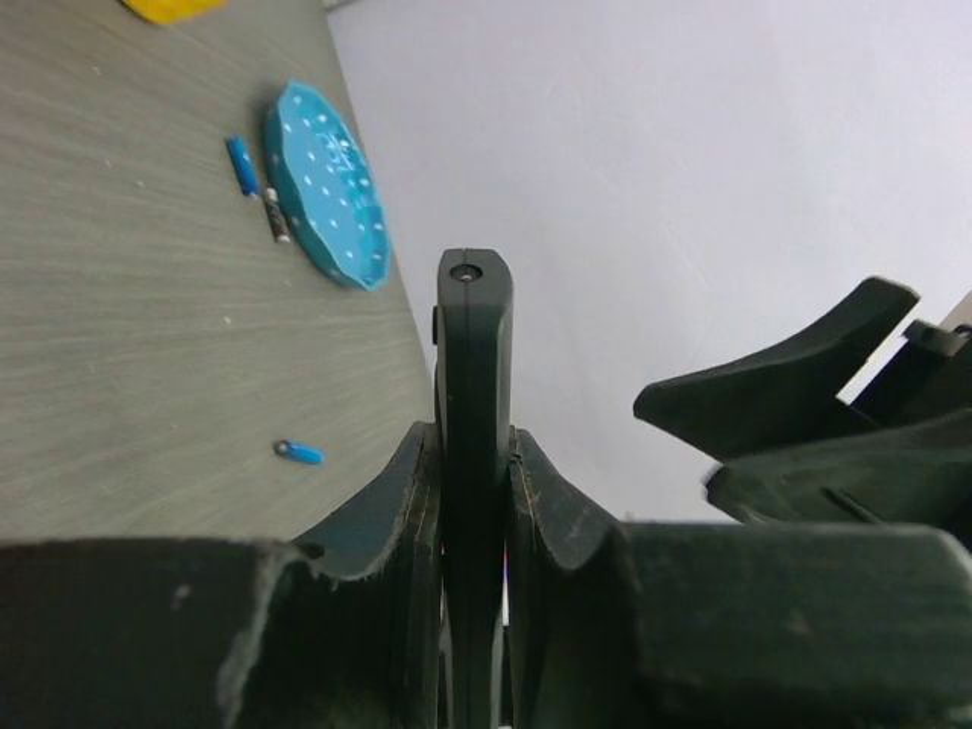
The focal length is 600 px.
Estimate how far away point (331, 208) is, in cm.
56.6
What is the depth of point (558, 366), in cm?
74.8
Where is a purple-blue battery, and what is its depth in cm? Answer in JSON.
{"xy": [237, 151], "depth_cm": 43.0}
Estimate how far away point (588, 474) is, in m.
0.752
